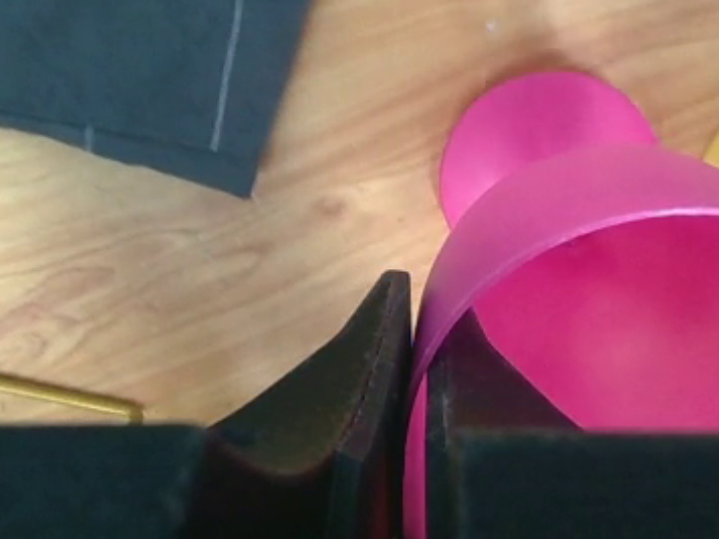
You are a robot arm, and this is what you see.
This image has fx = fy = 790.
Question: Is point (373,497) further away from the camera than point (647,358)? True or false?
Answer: false

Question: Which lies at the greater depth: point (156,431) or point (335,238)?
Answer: point (335,238)

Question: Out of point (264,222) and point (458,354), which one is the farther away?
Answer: point (264,222)

